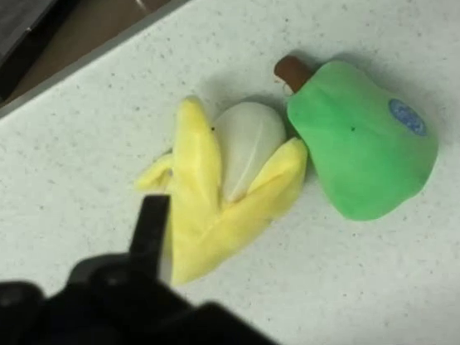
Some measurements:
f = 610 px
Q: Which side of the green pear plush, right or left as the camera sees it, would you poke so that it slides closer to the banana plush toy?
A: Right.
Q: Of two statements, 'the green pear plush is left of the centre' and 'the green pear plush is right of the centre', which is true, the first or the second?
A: The second.
